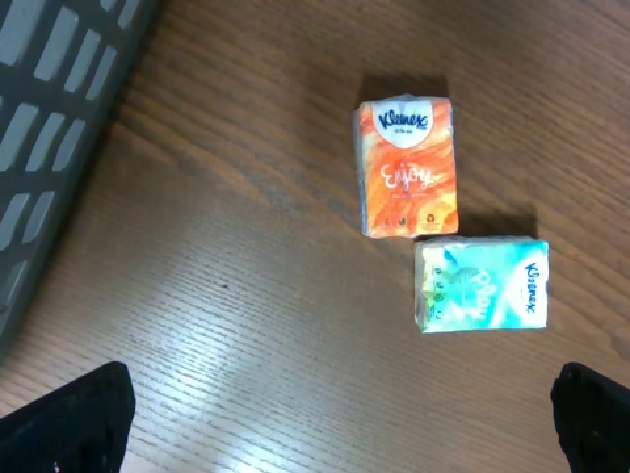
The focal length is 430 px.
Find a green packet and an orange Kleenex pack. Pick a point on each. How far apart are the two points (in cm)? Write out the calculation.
Green packet: at (481, 275), depth ≈ 23.7 cm
Orange Kleenex pack: at (404, 124), depth ≈ 22.9 cm
Gap across the image ≈ 9.3 cm
Depth gap = 23.7 − 22.9 = 0.8 cm
Distance = √(gap across the image² + depth gap²) = √(9.3² + 0.8²) = 9.3 cm
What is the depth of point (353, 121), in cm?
25.4
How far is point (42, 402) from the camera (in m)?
0.073
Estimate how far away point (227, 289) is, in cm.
25.8
